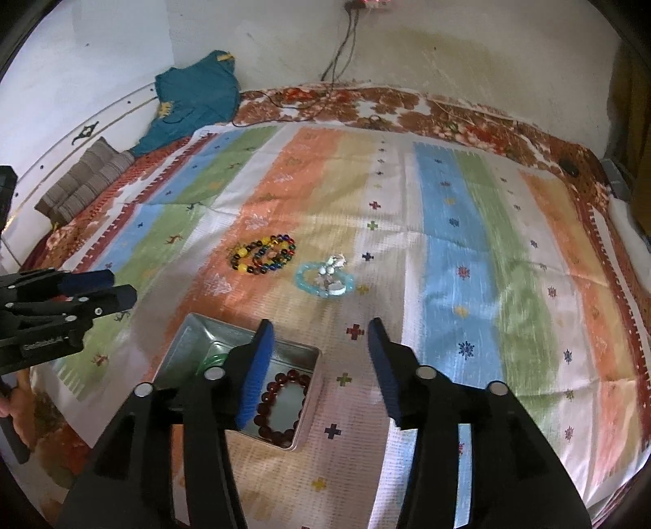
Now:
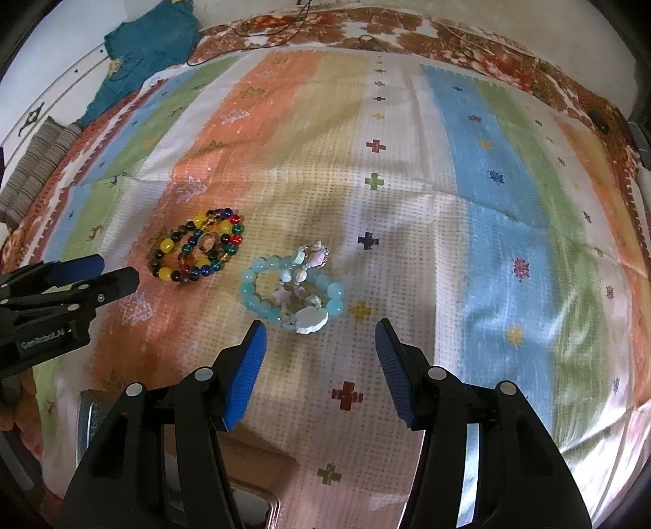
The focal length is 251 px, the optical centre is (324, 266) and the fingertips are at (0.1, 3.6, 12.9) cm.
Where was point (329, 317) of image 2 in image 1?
[345, 291]
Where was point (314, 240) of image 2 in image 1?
[338, 253]
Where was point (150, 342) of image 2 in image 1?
[228, 305]
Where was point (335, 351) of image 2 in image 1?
[348, 308]
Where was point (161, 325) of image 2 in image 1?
[237, 296]
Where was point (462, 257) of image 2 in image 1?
[422, 265]
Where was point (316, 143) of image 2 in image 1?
[338, 202]
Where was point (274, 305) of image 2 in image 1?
[314, 285]
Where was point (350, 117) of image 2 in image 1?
[360, 186]
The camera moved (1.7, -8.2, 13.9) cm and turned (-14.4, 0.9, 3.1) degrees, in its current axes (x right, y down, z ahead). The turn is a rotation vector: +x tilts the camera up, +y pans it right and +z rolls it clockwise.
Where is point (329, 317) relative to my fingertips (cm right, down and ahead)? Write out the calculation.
Same point in image 1: (345, 291)
Lens distortion: small
Corrected for the turn = (345, 291) rotated by (14.4, -0.9, -3.1) degrees = (341, 226)
Parallax in y = 226 - 317 = -91 px
Pixels from centre = 226 - 266 = -40 px
Depth = (focal length × move down - pixels from centre × move ahead) / parallax = (251 × (-8.2) - (-40) × 13.9) / (-91) = (-2058.2 - (-556)) / (-91) = -1502.2 / (-91) = 16.5 cm
Right of the camera = (x - centre x) × depth / focal length = (329 - 324) × 16.5 / 251 = 0.3 cm
Down from the camera = (y - centre y) × depth / focal length = (317 - 266) × 16.5 / 251 = 3.4 cm
From the fingertips = (right, down, depth) - fingertips = (0.3, 3.4, 16.5) - (0.1, 3.6, 12.9) = (0.2, -0.2, 3.6) cm
If I closed now, would that point be between the fingertips? no
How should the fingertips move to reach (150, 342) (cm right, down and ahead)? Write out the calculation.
Same point in image 1: (228, 305)
Lens distortion: too large to triangulate
Estimated depth ≈ 16.5 cm
Right of the camera ≈ -14.5 cm
Down from the camera ≈ 6.3 cm
From the fingertips = (right, down, depth) - fingertips = (-14.5, 6.3, 16.5) - (0.1, 3.6, 12.9) = (-14.6, 2.7, 3.6) cm
If I closed now, would that point be between the fingertips? no
